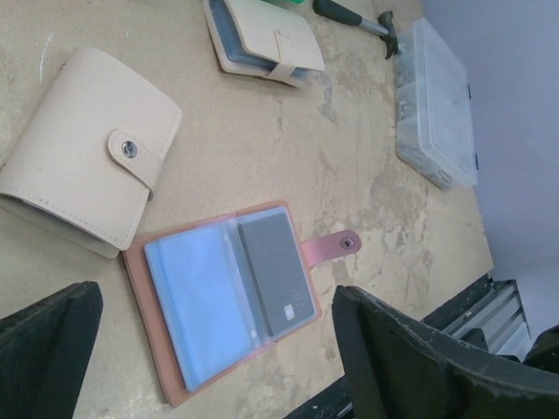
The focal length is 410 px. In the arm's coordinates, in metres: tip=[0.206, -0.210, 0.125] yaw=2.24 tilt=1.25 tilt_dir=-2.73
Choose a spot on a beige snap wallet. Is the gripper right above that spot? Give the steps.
Beige snap wallet: pixel (80, 172)
Where the gripper would land: (94, 316)
Gap right in the image ≈ -0.029 m
Gap up in the image ≈ 0.070 m
Image right, in the arm's axes = (cos(yaw), sin(yaw)) = (cos(2.24), sin(2.24)) = (-0.620, 0.784)
Image up, in the arm's axes = (-sin(yaw), cos(yaw)) = (-0.784, -0.620)
Move = gap right × image right + gap up × image up = -0.029 × (-0.620, 0.784) + 0.070 × (-0.784, -0.620) = (-0.037, -0.066) m
Target = tip + move = (0.206, -0.210) + (-0.037, -0.066) = (0.169, -0.276) m
Length of the move = √((-0.037)² + (-0.066)²) = 0.076 m
Lined up (within 0.02 m)? 0.076 ≥ 0.02, so no
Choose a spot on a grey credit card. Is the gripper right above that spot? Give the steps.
Grey credit card: pixel (266, 234)
Where the gripper would land: (94, 316)
Gap right in the image ≈ 0.122 m
Gap up in the image ≈ 0.070 m
Image right, in the arm's axes = (cos(yaw), sin(yaw)) = (cos(2.24), sin(2.24)) = (-0.620, 0.784)
Image up, in the arm's axes = (-sin(yaw), cos(yaw)) = (-0.784, -0.620)
Move = gap right × image right + gap up × image up = 0.122 × (-0.620, 0.784) + 0.070 × (-0.784, -0.620) = (-0.131, 0.052) m
Target = tip + move = (0.206, -0.210) + (-0.131, 0.052) = (0.075, -0.158) m
Length of the move = √((-0.131)² + 0.052²) = 0.141 m
Lined up (within 0.02 m)? 0.141 ≥ 0.02, so no
